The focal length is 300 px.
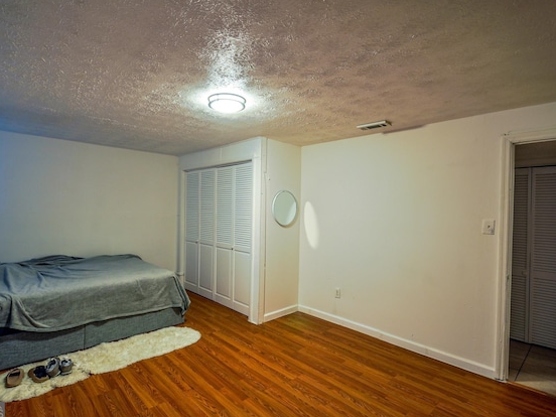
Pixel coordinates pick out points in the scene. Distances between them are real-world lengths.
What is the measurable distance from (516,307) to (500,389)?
150 cm

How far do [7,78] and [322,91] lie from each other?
2.20 meters

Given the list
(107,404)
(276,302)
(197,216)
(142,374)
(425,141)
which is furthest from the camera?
(197,216)

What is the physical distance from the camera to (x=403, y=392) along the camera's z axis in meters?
2.39

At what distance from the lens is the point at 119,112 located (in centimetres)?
269

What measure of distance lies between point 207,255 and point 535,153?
422cm

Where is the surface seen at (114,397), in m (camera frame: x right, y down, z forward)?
(-1.21, 1.39, 2.13)

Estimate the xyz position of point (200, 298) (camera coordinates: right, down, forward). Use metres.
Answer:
(-1.21, 1.41, 4.57)

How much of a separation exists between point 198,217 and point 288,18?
3.76m

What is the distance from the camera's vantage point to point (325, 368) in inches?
106

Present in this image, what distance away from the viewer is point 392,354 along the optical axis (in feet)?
9.95

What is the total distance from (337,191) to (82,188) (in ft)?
11.7

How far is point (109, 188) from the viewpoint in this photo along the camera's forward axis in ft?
14.2

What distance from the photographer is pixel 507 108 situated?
2.56m

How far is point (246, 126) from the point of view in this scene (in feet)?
10.5

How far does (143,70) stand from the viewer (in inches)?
72.6

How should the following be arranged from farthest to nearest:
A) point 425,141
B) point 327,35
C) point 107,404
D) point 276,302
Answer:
point 276,302 > point 425,141 > point 107,404 > point 327,35

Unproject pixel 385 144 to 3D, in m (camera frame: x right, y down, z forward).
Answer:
(1.18, -0.71, 3.35)

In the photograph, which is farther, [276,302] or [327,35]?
[276,302]

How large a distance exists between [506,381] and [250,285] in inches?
103

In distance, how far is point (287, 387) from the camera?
2381 mm

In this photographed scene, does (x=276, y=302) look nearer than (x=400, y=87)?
No

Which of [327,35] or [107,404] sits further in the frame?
[107,404]
